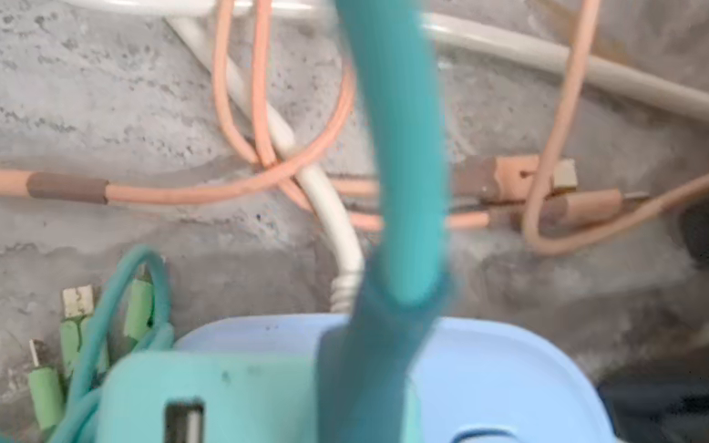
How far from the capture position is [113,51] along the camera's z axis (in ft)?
0.524

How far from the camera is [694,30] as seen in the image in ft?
0.621

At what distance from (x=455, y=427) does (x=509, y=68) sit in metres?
0.096

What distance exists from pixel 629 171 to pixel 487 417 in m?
0.085

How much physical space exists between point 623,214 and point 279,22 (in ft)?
0.333

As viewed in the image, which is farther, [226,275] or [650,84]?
[650,84]

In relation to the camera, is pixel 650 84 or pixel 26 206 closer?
pixel 26 206

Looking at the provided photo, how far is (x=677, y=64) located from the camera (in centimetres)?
18.6

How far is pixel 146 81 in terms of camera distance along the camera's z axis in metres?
0.159

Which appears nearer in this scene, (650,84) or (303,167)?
(303,167)

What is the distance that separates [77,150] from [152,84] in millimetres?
25

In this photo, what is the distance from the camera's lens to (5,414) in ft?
0.440

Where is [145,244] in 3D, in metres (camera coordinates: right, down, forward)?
(-0.053, 0.006, 0.149)

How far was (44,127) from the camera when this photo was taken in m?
0.152

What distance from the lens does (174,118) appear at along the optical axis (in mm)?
158

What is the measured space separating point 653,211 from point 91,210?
0.144 metres

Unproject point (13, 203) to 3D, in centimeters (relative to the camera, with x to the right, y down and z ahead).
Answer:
(-8.7, -0.4, 14.6)

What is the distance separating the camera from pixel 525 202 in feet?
0.552

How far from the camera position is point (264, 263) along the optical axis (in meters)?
0.154

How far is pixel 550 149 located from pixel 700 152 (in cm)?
4.2

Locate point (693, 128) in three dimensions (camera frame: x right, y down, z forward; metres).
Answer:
(0.087, -0.021, 0.182)
